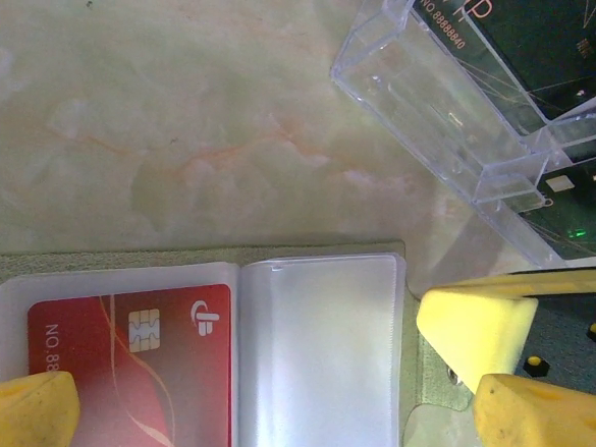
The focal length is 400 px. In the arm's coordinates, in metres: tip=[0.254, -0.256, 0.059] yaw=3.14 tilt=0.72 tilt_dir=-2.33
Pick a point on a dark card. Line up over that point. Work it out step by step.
Dark card: at (530, 51)
Spot straight below the gripper: (209, 333)
Offset right in the picture ≈ 0.108 m
Offset up in the picture ≈ 0.101 m
Picture right, in the arm's axes = (cos(yaw), sin(yaw)) = (cos(3.14), sin(3.14)) = (-1.000, 0.002)
Picture up, in the arm's axes = (-sin(yaw), cos(yaw)) = (-0.002, -1.000)
Move = offset right × picture right + offset up × picture up = 0.108 × (-1.000, 0.002) + 0.101 × (-0.002, -1.000) = (-0.108, -0.101) m
Target = tip + move = (0.254, -0.256) + (-0.108, -0.101) = (0.146, -0.357) m
Length of the move = √((-0.108)² + (-0.101)²) = 0.148 m
Already lined up (within 0.02 m)? 0.148 ≥ 0.02, so no
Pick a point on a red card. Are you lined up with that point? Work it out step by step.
Red card: at (132, 377)
Spot straight below the gripper: (209, 333)
Offset right in the picture ≈ -0.024 m
Offset up in the picture ≈ -0.011 m
Picture right, in the arm's axes = (cos(yaw), sin(yaw)) = (cos(3.14), sin(3.14)) = (-1.000, 0.002)
Picture up, in the arm's axes = (-sin(yaw), cos(yaw)) = (-0.002, -1.000)
Move = offset right × picture right + offset up × picture up = -0.024 × (-1.000, 0.002) + (-0.011) × (-0.002, -1.000) = (0.024, 0.011) m
Target = tip + move = (0.254, -0.256) + (0.024, 0.011) = (0.278, -0.245) m
Length of the move = √(0.024² + 0.011²) = 0.026 m
Lined up (within 0.02 m)? 0.026 ≥ 0.02, so no
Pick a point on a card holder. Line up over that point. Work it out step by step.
Card holder: at (316, 367)
Spot straight below the gripper: (209, 333)
Offset right in the picture ≈ 0.042 m
Offset up in the picture ≈ -0.017 m
Picture right, in the arm's axes = (cos(yaw), sin(yaw)) = (cos(3.14), sin(3.14)) = (-1.000, 0.002)
Picture up, in the arm's axes = (-sin(yaw), cos(yaw)) = (-0.002, -1.000)
Move = offset right × picture right + offset up × picture up = 0.042 × (-1.000, 0.002) + (-0.017) × (-0.002, -1.000) = (-0.042, 0.017) m
Target = tip + move = (0.254, -0.256) + (-0.042, 0.017) = (0.212, -0.239) m
Length of the move = √((-0.042)² + 0.017²) = 0.045 m
Already lined up (within 0.02 m)? 0.045 ≥ 0.02, so no
